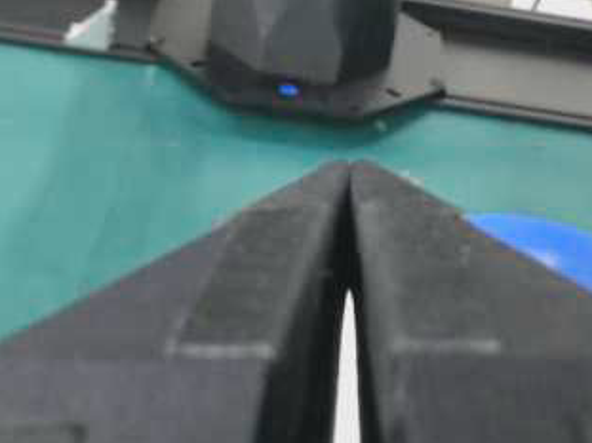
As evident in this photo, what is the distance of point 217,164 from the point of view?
65.0 centimetres

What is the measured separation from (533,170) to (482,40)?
0.545 feet

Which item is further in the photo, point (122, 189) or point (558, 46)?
point (558, 46)

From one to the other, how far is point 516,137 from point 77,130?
259 mm

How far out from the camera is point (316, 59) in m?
0.690

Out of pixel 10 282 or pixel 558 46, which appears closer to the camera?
pixel 10 282

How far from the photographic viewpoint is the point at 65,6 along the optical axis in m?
0.787

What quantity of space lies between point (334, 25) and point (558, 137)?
163 mm

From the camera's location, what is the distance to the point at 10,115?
0.671m

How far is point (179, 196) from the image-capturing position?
0.622 metres

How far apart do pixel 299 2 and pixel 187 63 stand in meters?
0.082

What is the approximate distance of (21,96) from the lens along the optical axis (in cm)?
69.0

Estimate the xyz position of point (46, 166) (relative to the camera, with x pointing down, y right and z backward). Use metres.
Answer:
(-0.028, -0.126, -0.633)

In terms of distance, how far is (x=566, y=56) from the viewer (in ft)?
2.740

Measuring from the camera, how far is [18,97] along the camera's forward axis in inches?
27.07

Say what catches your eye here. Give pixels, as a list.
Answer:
- small gear (572, 255)

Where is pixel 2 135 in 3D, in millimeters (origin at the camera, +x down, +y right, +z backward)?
(-45, -153, -651)
